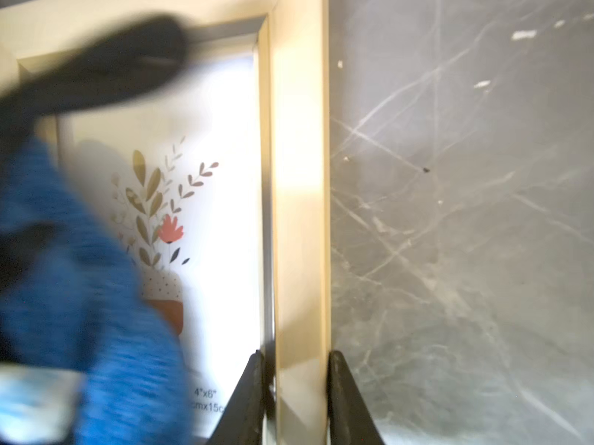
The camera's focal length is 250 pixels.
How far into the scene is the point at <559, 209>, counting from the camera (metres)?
Around 0.08 metres.
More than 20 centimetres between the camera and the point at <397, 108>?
Nope.
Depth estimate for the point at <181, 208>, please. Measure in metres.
The point at <181, 208> sits about 0.10 metres away.
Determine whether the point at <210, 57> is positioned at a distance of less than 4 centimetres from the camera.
Nope.
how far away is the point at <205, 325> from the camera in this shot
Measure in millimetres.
Maybe 97 millimetres.
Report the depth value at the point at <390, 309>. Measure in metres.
It's 0.09 metres away.
